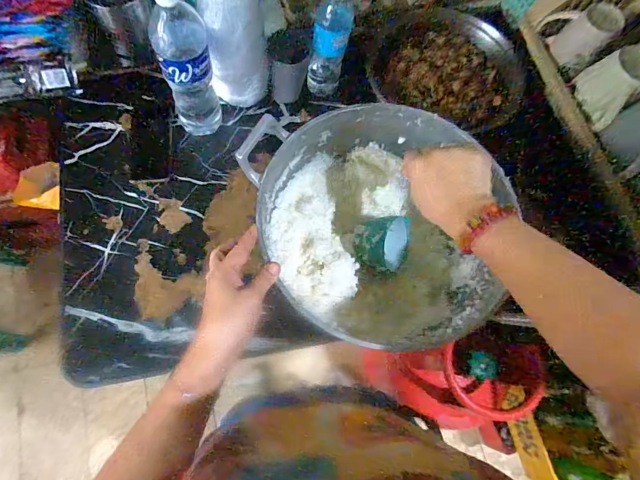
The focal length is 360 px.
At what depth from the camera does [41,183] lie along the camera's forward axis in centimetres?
79.4

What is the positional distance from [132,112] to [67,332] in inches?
15.66

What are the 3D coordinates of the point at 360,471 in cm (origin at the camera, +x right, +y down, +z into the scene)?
(2.5, 14.8, 23.7)

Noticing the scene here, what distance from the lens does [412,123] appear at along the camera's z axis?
510mm

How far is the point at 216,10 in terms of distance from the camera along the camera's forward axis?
482 millimetres

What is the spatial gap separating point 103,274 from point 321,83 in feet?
1.677

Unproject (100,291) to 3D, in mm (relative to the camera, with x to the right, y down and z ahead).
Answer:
(-357, 84, 554)

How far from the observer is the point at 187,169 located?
641 millimetres

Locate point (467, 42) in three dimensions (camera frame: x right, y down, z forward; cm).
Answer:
(26.4, -35.9, 69.7)

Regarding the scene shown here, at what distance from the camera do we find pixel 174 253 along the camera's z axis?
0.589 m

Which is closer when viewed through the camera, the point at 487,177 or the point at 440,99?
the point at 487,177

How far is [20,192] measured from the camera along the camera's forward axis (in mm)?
778

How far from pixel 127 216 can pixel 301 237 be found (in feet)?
1.025

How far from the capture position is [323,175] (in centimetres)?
56.5

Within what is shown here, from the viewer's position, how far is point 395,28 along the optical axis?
2.207 ft

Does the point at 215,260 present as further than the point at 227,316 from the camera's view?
Yes

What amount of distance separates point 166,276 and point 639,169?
2.343 feet

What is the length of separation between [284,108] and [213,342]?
1.615 ft

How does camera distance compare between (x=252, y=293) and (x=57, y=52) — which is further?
(x=57, y=52)

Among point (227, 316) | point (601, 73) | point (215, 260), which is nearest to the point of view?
point (227, 316)

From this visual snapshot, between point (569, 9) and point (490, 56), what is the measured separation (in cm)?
11.8

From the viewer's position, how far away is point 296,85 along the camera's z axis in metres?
0.676

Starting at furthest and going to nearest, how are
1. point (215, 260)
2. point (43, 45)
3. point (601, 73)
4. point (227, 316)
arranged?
point (601, 73) → point (43, 45) → point (215, 260) → point (227, 316)
